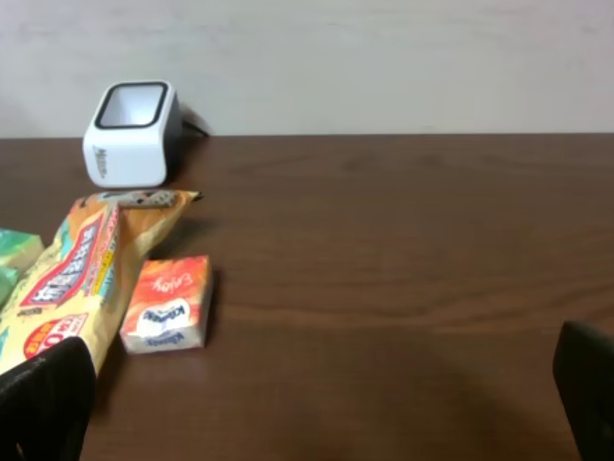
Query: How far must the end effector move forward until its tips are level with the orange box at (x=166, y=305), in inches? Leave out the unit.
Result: 7.0
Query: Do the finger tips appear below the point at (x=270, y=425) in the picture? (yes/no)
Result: No.
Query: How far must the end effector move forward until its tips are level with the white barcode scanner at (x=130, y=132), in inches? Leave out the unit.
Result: 15.7
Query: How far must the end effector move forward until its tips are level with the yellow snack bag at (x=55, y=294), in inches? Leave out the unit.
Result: 7.2
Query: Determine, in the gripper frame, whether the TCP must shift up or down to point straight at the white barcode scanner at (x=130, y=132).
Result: down
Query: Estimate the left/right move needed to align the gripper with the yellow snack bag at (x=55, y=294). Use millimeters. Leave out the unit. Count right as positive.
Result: -179
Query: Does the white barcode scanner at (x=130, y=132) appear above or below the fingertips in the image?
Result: Above.
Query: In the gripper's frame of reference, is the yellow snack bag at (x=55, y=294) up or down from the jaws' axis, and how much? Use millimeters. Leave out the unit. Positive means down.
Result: 111
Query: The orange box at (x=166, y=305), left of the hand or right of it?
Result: left
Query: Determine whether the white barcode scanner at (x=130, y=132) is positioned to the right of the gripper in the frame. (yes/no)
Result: No.
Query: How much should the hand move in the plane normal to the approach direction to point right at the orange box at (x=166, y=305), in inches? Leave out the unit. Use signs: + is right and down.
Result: -4.0, 4.5
